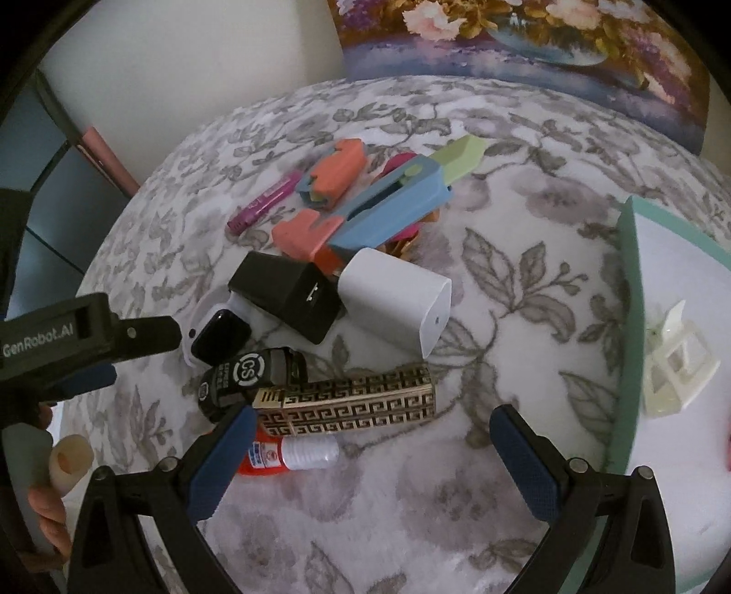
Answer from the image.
Between the spot at pixel [181, 315] and the spot at pixel [560, 368], the one more in the foreground is the spot at pixel [560, 368].
Looking through the camera, the spot at pixel [148, 459] is about 15.1 cm away.
The depth at the spot at pixel [379, 313] is 11.3 cm.
